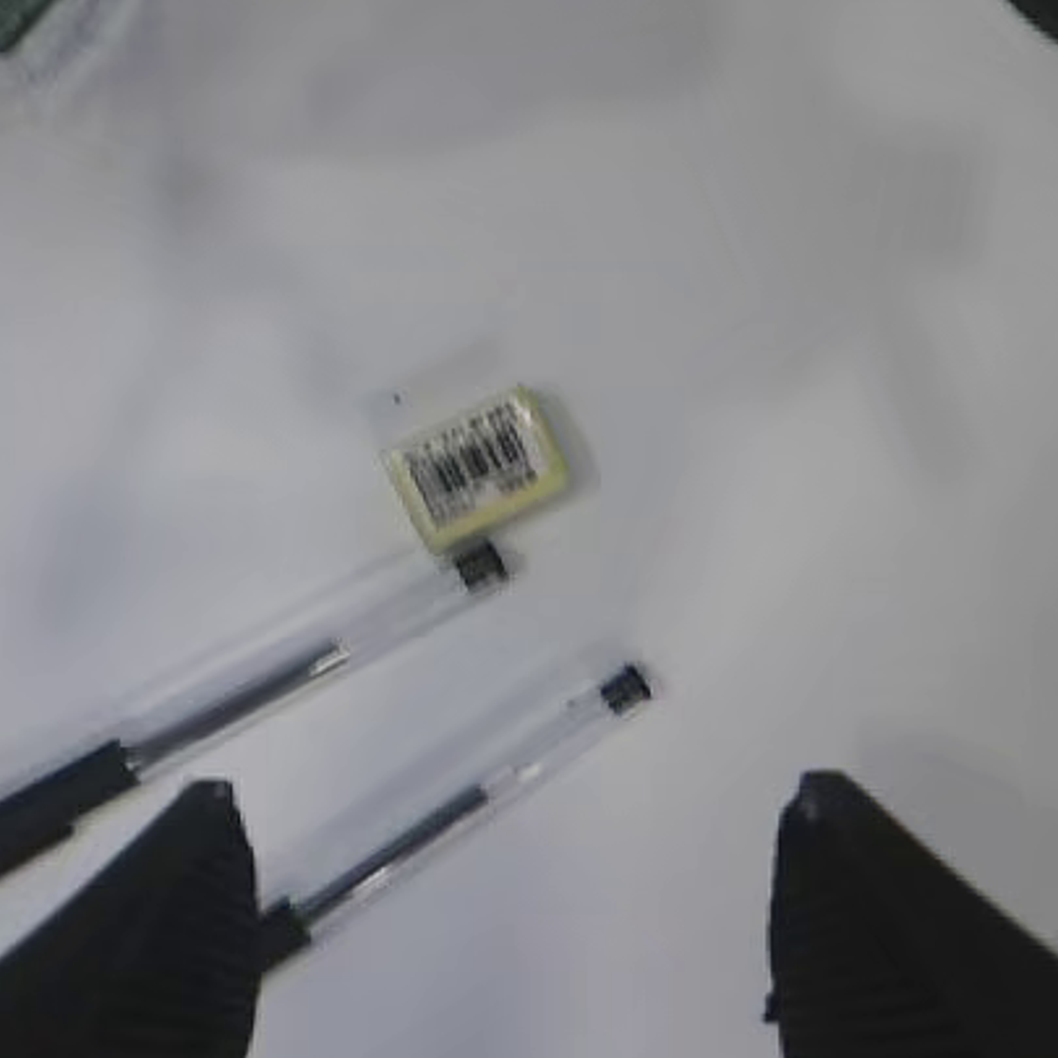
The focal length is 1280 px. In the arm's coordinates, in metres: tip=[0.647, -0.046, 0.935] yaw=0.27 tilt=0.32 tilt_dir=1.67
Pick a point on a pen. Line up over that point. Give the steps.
Pen: pixel (27, 824)
Where the gripper would land: (455, 598)
Error right in the picture ≈ -0.082 m
Error up in the picture ≈ -0.042 m
Picture right, in the arm's axes = (cos(yaw), sin(yaw)) = (cos(0.27), sin(0.27)) = (0.964, 0.267)
Picture up, in the arm's axes = (-sin(yaw), cos(yaw)) = (-0.267, 0.964)
Move = error right · picture right + error up · picture up = -0.082 · (0.964, 0.267) + (-0.042) · (-0.267, 0.964) = (-0.068, -0.062) m
Goal = tip + move = (0.647, -0.046) + (-0.068, -0.062) = (0.579, -0.108) m
Length of the move = √((-0.068)² + (-0.062)²) = 0.092 m
Lined up to begin with (within 0.02 m)? 0.092 ≥ 0.02, so no
